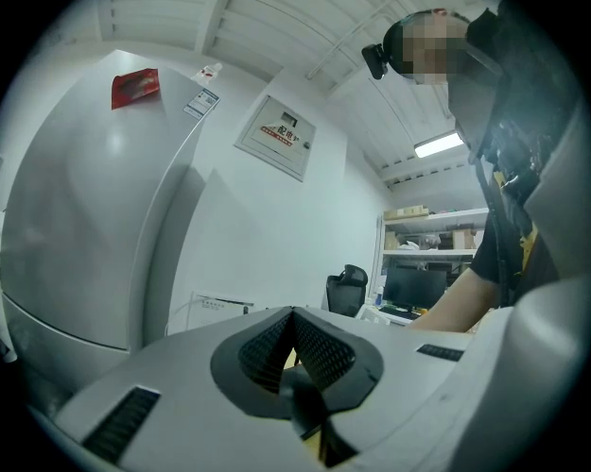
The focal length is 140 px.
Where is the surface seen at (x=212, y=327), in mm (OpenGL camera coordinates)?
(-51, -56, -71)

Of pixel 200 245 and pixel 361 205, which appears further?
pixel 361 205

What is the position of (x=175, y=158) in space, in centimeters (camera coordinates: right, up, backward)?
(-32.6, 21.2, -28.9)

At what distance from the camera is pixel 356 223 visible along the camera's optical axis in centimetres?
159.5

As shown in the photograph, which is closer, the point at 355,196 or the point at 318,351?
the point at 318,351

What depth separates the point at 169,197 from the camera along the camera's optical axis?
517mm

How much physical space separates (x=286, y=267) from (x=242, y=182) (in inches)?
20.63

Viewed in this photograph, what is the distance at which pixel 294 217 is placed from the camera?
854 millimetres

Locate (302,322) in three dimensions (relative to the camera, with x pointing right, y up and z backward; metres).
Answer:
(0.005, -0.061, -0.091)

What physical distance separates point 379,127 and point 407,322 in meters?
2.179

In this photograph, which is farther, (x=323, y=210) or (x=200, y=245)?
(x=323, y=210)

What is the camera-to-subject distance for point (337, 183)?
1.099 metres

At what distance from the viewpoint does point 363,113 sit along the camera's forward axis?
132.1cm

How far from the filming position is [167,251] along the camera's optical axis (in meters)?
0.624

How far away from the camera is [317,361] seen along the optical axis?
0.233 feet

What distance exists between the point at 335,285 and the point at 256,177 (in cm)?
90.1

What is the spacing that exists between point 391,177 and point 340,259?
70.40 inches

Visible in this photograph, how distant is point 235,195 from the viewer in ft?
2.200

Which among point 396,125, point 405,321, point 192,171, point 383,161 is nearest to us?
point 192,171

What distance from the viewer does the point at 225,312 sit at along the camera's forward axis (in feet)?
1.949

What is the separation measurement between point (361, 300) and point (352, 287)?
0.618ft

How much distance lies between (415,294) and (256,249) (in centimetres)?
149.5

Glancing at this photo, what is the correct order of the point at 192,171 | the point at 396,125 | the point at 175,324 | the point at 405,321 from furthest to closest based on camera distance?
the point at 396,125 → the point at 405,321 → the point at 192,171 → the point at 175,324
